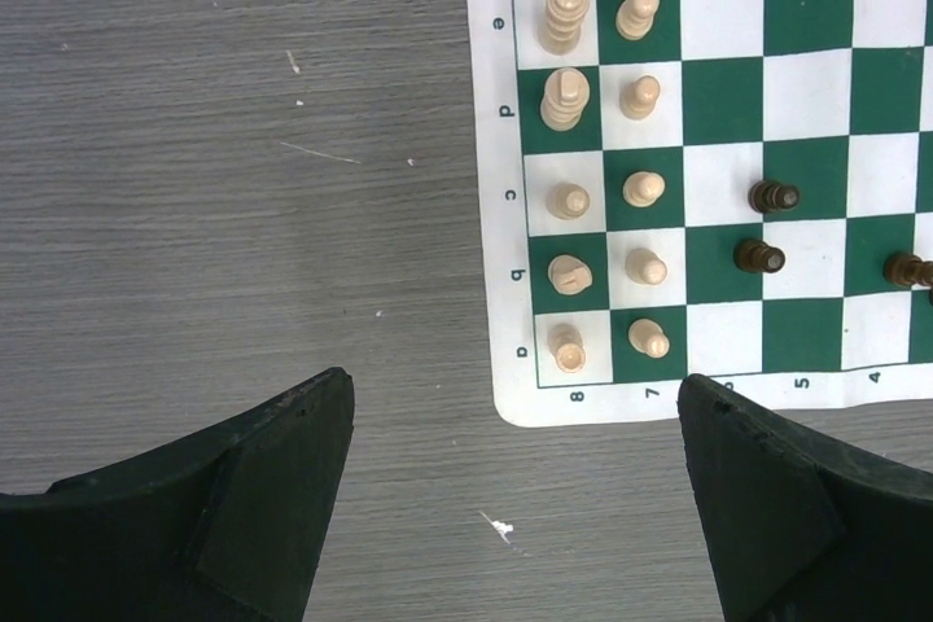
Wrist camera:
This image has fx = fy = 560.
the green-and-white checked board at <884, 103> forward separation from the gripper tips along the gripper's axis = 15.3 cm
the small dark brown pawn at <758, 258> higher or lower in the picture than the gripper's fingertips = higher
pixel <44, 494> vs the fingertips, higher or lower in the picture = lower
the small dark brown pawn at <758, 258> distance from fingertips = 15.0 cm
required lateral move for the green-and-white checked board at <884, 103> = right
